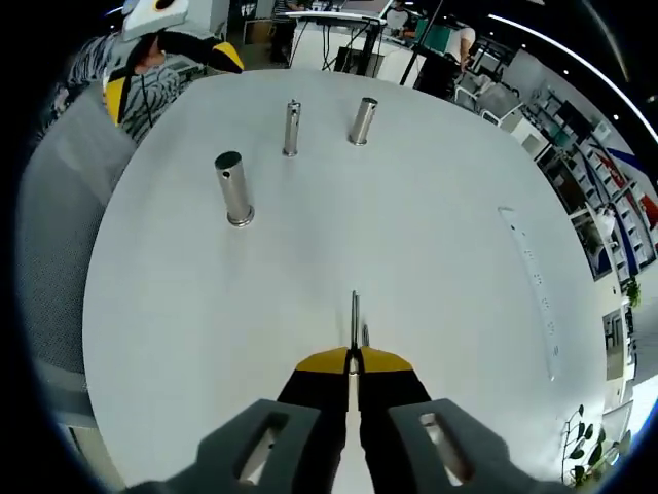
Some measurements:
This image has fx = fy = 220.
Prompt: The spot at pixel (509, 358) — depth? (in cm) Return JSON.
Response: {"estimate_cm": 17.3}

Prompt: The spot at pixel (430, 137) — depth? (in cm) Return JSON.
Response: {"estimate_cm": 33.2}

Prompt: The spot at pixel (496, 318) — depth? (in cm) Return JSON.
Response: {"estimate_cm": 19.3}

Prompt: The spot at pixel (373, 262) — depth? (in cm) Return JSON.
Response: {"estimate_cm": 18.9}

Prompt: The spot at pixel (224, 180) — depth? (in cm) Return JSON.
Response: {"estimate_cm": 12.7}

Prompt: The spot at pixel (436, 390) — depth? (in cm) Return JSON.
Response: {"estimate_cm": 14.7}

